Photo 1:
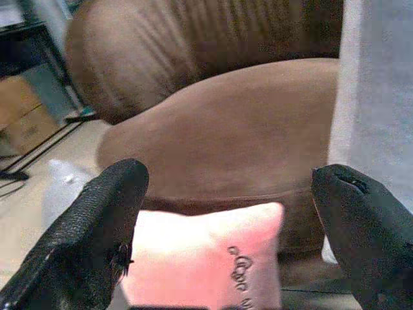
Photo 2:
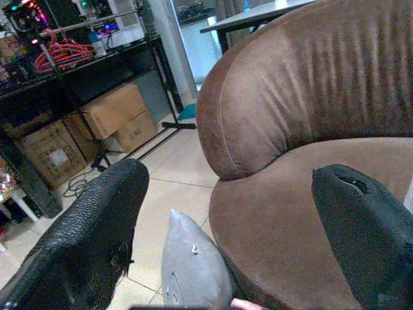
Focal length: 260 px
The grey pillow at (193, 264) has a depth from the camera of 52.8 centimetres.
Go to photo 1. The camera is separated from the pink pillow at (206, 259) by 33.8 centimetres.
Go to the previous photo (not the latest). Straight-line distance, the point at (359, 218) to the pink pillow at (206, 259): 29.3 centimetres.
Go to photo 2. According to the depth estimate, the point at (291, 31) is 73.1 centimetres from the camera.
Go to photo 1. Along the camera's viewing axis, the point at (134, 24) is 68.3 centimetres out.
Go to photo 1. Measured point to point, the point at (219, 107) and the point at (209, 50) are 33.9 centimetres apart.
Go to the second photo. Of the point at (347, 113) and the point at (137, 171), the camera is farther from the point at (347, 113).
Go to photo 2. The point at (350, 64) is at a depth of 68.1 centimetres.
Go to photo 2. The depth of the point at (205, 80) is 73.1 centimetres.
